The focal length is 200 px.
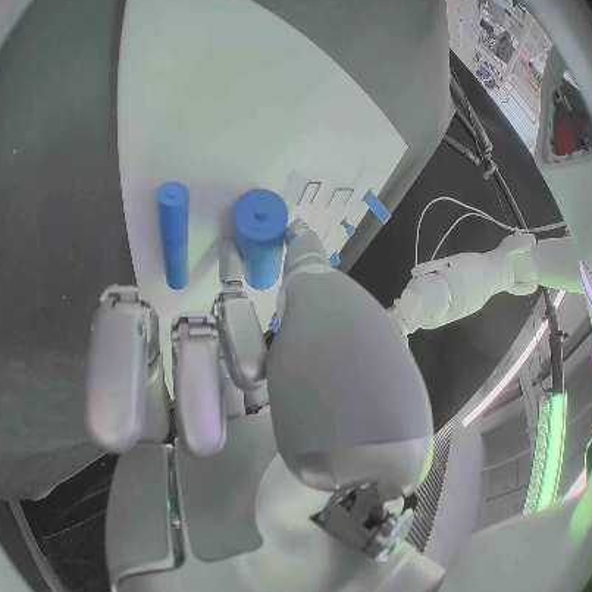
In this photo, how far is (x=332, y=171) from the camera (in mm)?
164

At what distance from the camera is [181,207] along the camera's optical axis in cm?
6.8

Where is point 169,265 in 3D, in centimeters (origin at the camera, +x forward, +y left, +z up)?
(8.7, 6.3, 1.3)

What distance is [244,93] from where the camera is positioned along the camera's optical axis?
0.217ft

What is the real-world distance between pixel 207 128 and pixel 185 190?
0.077ft

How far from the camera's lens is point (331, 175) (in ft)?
0.545

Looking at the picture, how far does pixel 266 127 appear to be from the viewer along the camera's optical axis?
87 mm

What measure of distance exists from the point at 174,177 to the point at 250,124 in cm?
4.1

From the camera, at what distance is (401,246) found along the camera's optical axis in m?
0.713

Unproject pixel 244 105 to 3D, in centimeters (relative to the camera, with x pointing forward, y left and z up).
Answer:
(7.1, 2.1, 6.8)

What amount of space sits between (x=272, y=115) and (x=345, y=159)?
10.3 centimetres

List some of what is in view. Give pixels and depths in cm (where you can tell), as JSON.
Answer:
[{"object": "short blue cylinder", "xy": [259, 235]}, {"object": "thinner blue rod", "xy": [172, 232], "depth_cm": 7.3}]

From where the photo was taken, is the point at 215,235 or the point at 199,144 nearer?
the point at 199,144

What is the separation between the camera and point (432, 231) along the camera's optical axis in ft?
2.053

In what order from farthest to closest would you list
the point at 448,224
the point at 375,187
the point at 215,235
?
1. the point at 448,224
2. the point at 375,187
3. the point at 215,235

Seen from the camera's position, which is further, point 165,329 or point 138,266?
point 165,329

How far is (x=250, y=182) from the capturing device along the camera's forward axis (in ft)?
0.353

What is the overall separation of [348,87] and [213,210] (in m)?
0.110
